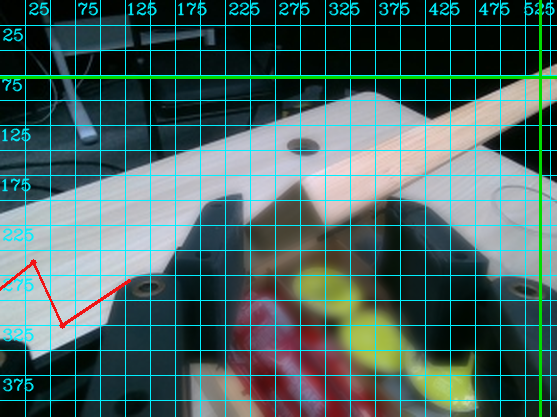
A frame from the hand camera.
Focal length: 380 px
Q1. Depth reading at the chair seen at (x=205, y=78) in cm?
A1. 123.4 cm

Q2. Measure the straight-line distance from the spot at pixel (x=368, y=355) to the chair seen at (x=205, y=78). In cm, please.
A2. 115.2 cm

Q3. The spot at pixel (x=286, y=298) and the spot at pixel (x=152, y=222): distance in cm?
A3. 22.5 cm

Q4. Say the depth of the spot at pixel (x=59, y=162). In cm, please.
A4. 159.0 cm

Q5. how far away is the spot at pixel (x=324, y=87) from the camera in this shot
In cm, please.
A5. 177.8 cm

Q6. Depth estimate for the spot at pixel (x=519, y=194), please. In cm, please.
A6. 37.1 cm

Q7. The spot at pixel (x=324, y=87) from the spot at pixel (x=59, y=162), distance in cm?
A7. 121.6 cm

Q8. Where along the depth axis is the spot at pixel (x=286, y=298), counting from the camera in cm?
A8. 28.4 cm

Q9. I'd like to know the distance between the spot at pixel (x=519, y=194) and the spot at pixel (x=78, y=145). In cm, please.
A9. 176.5 cm

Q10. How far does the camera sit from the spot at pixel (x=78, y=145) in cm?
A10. 169.4 cm

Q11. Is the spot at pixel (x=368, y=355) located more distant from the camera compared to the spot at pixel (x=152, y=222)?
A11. No

